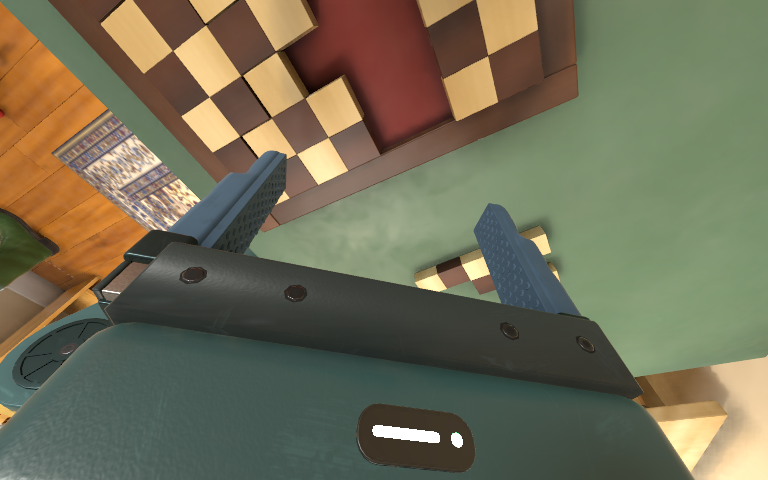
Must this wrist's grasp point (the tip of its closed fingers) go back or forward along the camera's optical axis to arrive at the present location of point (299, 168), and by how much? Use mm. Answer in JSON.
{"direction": "forward", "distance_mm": 29}

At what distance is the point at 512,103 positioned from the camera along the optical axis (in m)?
0.156

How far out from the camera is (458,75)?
0.144 meters

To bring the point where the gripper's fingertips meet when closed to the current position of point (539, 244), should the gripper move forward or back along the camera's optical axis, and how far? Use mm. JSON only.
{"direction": "forward", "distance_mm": 80}

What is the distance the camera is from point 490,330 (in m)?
0.065

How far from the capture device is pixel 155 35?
13.8 centimetres

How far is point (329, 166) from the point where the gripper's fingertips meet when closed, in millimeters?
52

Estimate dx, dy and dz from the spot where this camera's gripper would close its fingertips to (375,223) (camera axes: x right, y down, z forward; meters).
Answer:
(-0.010, 0.010, 0.089)

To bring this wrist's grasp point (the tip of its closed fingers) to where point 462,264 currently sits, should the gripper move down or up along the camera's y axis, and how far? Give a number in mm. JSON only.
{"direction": "down", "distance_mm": 47}

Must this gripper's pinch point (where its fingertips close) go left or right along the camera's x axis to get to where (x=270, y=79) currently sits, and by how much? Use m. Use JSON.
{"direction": "left", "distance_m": 0.063}

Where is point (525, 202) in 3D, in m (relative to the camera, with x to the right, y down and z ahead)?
(0.114, -0.030, 0.222)

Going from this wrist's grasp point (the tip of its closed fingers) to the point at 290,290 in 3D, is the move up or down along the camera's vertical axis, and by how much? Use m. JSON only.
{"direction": "down", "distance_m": 0.035}

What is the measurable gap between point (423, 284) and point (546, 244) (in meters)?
0.111

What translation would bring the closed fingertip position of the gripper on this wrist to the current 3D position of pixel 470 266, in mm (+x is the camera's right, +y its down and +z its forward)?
(76, 48, 99)

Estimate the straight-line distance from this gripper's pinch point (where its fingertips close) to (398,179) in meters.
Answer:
0.067

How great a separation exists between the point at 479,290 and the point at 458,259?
0.136ft

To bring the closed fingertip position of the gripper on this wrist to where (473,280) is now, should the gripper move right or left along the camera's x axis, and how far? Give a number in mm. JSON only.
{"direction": "right", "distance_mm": 82}

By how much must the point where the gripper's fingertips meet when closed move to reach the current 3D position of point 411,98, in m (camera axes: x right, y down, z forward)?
(0.014, -0.059, 0.013)

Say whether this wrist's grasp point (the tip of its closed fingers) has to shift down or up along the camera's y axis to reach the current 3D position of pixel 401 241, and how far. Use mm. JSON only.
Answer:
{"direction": "down", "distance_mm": 26}
